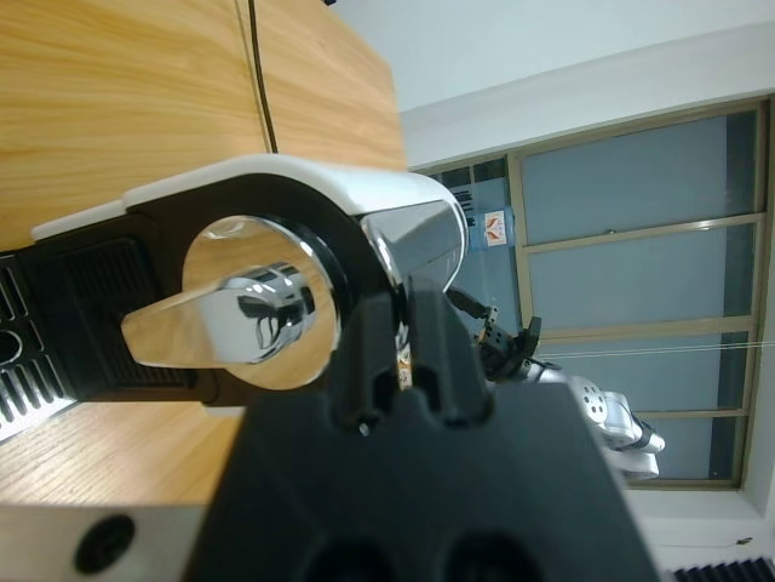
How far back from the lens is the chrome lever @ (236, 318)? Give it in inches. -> I'd say 4.4 inches.
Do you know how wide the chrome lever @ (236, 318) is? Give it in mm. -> That'd be about 26 millimetres.
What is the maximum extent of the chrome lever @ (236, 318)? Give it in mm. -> Estimated 60 millimetres.
